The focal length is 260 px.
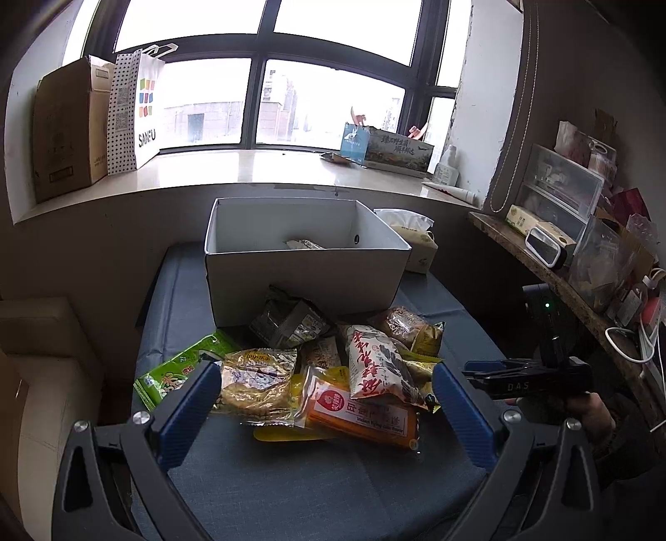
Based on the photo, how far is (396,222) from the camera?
1.734ft

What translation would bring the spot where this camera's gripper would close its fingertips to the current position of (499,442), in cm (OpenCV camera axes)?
(5.4, 1.4, -7.4)

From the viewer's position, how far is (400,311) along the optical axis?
0.410m

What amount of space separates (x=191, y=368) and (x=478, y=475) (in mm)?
376

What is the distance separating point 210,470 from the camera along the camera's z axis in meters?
0.188

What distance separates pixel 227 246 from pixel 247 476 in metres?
0.405

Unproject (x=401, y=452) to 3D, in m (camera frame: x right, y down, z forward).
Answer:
(0.082, 0.185, 0.238)

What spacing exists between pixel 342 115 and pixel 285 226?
0.805 meters

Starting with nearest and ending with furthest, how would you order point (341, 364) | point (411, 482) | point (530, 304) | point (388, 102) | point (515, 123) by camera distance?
point (530, 304)
point (411, 482)
point (341, 364)
point (515, 123)
point (388, 102)

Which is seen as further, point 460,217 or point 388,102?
point 388,102

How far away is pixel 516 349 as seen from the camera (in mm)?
1087

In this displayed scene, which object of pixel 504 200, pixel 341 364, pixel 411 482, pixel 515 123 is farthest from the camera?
pixel 504 200

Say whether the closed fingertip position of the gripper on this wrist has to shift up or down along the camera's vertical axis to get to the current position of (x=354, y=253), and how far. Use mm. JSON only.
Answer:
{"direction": "up", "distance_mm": 82}

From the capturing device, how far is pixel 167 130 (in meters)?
0.740

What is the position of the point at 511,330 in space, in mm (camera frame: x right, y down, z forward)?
(1028, 235, 1154)

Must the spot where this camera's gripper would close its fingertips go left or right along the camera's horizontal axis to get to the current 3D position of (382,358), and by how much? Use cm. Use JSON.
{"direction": "right", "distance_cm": 5.6}

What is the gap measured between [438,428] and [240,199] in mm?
485

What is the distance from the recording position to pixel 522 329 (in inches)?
43.53

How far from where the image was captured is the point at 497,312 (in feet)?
4.147

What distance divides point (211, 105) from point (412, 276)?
0.983m

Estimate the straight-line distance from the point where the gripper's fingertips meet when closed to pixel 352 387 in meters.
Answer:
0.120

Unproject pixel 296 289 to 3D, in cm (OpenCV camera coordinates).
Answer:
(-4.2, 0.1, 34.5)

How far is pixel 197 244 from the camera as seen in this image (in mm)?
511

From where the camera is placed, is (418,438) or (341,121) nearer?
(418,438)

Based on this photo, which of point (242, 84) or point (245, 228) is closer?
point (245, 228)

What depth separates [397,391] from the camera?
22.4cm

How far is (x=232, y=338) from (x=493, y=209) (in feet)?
2.939
